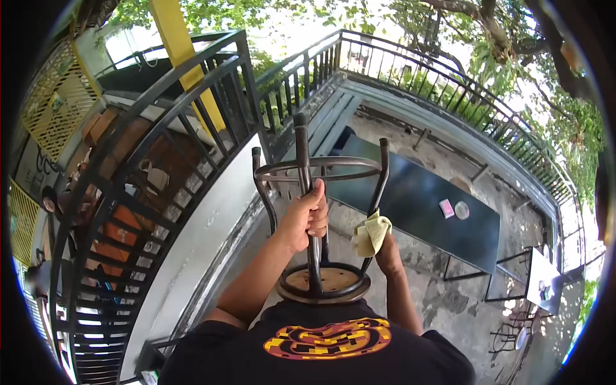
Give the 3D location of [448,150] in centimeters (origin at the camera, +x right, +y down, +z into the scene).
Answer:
(170.4, -56.4, 194.0)

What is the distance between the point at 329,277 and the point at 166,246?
685 mm

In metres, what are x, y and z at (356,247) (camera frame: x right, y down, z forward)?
(0.119, 0.128, 0.477)

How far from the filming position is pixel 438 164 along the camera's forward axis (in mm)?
1858

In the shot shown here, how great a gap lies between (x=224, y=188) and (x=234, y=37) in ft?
2.364

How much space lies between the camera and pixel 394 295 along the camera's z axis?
1.412 feet

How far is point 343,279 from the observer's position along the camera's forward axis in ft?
1.661

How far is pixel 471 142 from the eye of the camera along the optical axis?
5.198 feet

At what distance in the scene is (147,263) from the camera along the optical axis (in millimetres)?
635

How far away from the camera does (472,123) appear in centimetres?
151.0

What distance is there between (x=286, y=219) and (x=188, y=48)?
68.8 cm

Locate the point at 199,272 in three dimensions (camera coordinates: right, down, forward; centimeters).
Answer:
(-70.5, 49.2, 106.6)

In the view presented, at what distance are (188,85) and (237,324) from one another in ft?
2.763

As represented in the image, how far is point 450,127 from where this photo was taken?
1.661 m

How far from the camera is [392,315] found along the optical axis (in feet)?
1.384

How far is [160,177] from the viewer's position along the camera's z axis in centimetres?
103.9

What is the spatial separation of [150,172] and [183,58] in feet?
3.555

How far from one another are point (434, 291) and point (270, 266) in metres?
1.656
